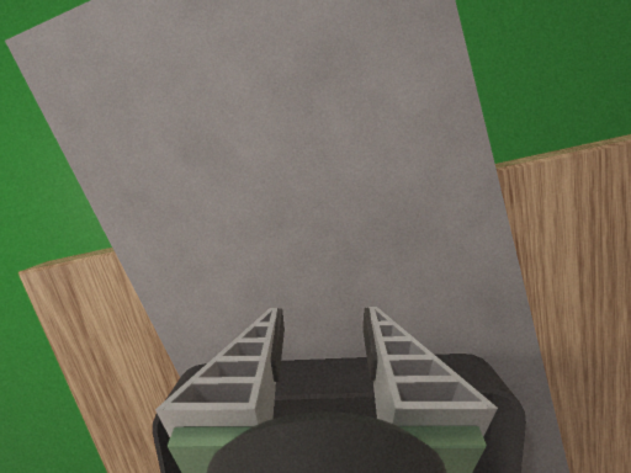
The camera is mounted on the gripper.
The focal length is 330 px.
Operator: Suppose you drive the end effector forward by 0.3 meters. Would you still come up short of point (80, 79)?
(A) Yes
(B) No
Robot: (B) No
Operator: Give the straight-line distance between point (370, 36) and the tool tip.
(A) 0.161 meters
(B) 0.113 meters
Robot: (A) 0.161 meters
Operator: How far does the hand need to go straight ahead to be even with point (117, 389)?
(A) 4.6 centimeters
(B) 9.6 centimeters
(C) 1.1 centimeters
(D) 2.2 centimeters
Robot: (A) 4.6 centimeters
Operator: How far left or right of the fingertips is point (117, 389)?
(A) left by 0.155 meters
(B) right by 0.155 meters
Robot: (A) left by 0.155 meters
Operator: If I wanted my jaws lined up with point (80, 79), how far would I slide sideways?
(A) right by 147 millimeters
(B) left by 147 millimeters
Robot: (B) left by 147 millimeters
